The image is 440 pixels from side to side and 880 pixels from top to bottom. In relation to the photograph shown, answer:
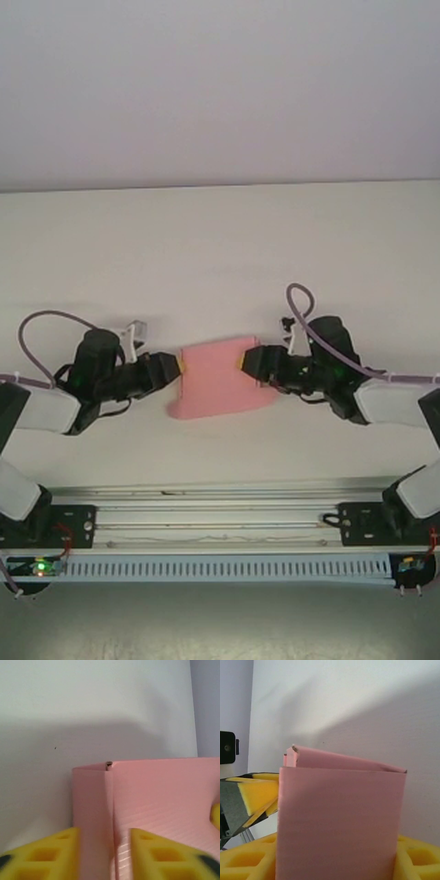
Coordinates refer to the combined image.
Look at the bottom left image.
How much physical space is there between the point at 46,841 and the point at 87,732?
0.325 feet

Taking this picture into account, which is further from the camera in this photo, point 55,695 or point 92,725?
point 92,725

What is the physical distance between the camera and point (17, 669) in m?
0.101

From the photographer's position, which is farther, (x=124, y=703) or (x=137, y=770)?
(x=124, y=703)

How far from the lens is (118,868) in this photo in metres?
0.097

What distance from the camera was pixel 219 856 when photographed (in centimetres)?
17.1

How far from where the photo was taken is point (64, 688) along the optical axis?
0.132m

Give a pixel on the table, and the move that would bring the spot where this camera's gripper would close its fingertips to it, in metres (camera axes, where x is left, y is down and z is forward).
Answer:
(28,775), offset (0.047, -0.031, 0.011)

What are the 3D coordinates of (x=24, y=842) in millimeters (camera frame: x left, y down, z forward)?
(48, 41, 99)

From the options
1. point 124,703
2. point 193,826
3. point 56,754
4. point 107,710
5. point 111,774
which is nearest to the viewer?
point 111,774

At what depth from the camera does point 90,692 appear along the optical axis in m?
0.157

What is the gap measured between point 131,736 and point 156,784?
0.111 m

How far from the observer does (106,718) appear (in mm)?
175

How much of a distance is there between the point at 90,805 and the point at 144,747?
0.165 metres

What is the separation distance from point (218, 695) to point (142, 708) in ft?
1.824

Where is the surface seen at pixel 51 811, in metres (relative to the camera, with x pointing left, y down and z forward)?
(0.038, 0.027, 0.116)

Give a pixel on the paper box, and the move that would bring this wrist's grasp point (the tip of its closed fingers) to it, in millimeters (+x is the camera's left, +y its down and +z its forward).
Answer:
(166, 807), offset (-40, -9, 32)

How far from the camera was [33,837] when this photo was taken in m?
0.104

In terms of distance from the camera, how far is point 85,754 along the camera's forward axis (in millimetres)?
147
